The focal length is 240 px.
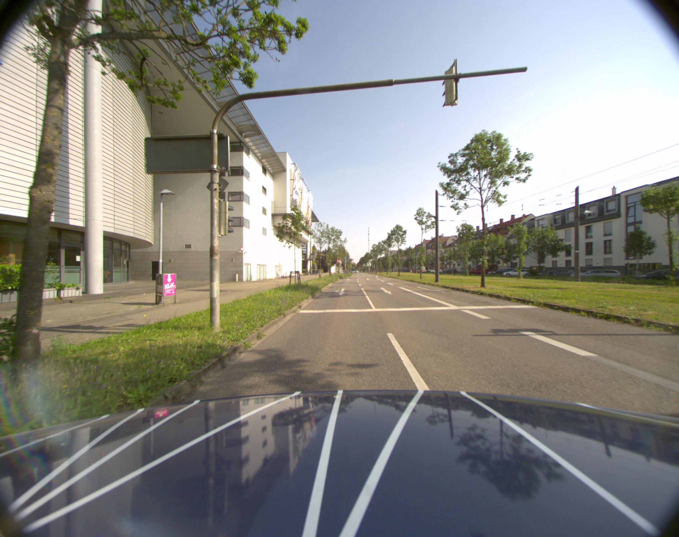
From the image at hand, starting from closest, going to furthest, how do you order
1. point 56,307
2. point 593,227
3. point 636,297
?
point 56,307
point 636,297
point 593,227

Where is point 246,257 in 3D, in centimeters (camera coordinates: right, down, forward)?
(-1102, -155, 2788)

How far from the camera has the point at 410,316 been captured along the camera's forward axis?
26.8ft

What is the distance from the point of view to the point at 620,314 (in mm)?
6856

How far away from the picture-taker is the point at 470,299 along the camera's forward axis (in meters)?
11.6

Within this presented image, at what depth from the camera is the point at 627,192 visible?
113ft

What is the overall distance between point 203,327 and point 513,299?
11.6 meters

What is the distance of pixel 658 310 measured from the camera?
7.30 metres

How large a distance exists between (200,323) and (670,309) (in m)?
14.4

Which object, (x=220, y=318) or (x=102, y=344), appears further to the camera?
(x=220, y=318)

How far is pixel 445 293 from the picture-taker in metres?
14.4

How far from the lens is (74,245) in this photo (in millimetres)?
13666

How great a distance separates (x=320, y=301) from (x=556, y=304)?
389 inches

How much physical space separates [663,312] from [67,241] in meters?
26.4

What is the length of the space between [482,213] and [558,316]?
9106 mm

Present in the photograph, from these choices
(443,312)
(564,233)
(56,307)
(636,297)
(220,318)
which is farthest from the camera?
(564,233)

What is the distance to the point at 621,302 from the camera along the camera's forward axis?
898 centimetres

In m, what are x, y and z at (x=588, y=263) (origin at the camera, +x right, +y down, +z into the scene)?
(42.03, -1.24, 40.50)

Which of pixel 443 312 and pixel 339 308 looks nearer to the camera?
pixel 443 312

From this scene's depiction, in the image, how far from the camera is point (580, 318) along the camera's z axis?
6970 mm

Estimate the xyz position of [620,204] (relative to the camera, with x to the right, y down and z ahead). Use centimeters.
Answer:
(4158, -983, 3540)

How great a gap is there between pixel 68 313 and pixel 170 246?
73.8 feet

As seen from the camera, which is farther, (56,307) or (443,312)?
(56,307)
